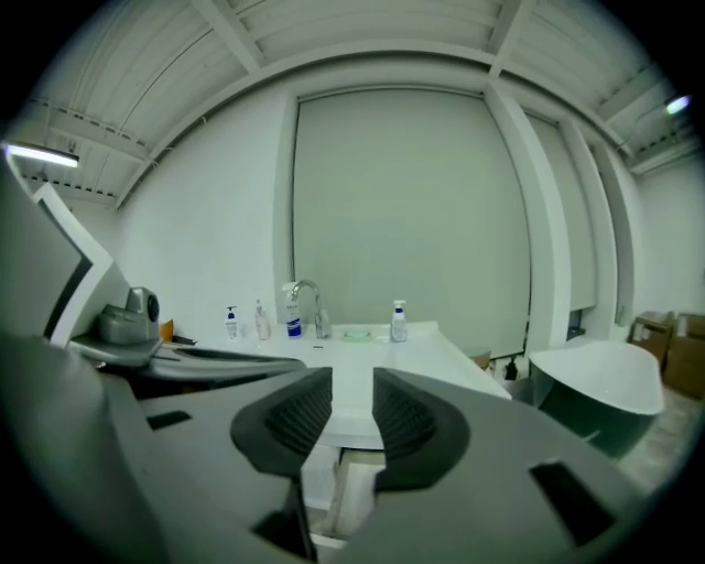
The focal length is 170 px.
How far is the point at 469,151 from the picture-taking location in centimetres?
78.4

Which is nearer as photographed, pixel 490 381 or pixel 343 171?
pixel 490 381

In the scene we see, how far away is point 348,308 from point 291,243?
513 millimetres

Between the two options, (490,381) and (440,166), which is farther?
(440,166)

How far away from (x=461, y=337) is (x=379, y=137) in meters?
1.347

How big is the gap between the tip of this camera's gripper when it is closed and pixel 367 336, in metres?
0.559

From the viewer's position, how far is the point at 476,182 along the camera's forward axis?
79.9 centimetres

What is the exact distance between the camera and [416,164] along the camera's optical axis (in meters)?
0.835

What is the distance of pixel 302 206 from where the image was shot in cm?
92.8

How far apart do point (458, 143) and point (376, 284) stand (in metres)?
1.092

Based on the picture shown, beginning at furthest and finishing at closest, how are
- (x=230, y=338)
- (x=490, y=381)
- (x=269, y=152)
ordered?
1. (x=269, y=152)
2. (x=230, y=338)
3. (x=490, y=381)

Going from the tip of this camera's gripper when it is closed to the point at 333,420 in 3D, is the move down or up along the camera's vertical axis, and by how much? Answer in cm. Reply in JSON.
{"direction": "down", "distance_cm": 18.9}

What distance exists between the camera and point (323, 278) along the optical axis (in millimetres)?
935

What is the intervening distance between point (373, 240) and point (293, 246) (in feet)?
1.551

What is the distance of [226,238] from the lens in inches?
32.04

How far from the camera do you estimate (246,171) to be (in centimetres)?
79.0

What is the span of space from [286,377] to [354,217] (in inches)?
36.28

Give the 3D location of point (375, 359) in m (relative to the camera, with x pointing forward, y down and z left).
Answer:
(0.515, 0.245, -0.067)

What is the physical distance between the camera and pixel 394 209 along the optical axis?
34.25 inches

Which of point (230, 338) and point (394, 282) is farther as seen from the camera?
point (394, 282)

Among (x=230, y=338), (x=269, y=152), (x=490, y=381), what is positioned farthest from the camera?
(x=269, y=152)

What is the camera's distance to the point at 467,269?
0.848m

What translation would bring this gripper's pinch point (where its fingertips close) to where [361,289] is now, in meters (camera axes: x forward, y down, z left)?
(0.810, -0.029, -0.047)

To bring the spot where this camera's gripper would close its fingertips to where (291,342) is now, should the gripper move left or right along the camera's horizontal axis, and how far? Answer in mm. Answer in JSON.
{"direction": "left", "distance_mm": 264}

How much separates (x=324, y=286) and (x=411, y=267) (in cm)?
49.9

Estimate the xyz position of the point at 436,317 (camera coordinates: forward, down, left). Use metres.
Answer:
(0.887, 0.189, -0.470)

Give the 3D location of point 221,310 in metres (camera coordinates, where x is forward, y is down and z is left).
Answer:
(0.837, 0.151, 0.794)
